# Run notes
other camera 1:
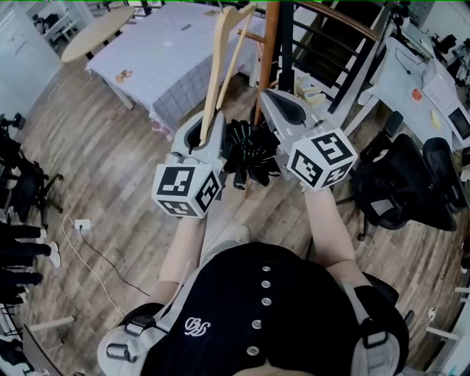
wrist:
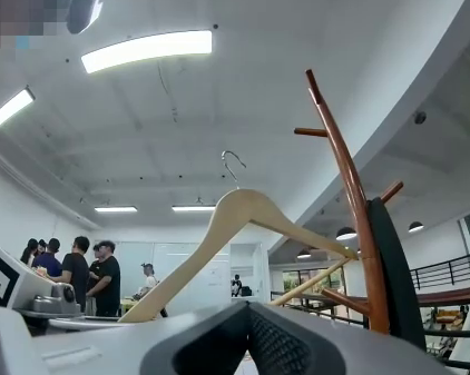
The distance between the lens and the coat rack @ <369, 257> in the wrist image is 20 cm.
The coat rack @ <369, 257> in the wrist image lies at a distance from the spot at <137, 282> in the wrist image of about 496 cm.
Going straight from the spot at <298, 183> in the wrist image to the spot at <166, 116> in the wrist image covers 243 cm.
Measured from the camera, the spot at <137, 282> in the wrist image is 362 cm away.
